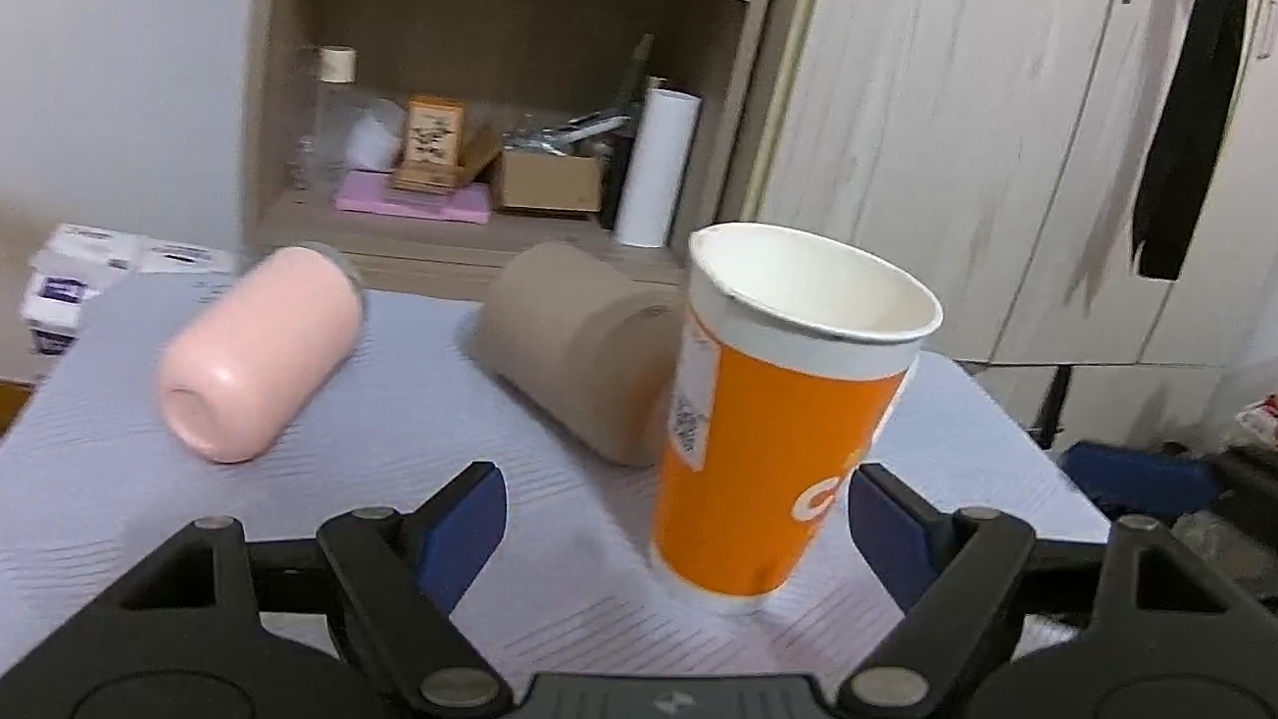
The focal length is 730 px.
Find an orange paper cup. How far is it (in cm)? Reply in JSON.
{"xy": [764, 426], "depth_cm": 22.3}
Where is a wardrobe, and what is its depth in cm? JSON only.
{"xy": [1054, 92], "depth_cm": 73.5}
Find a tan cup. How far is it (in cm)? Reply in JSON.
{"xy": [578, 347], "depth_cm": 32.0}
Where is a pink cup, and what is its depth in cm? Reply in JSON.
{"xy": [255, 352], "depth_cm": 26.2}
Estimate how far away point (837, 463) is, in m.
0.23
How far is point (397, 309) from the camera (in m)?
0.41
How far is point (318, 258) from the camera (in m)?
0.32
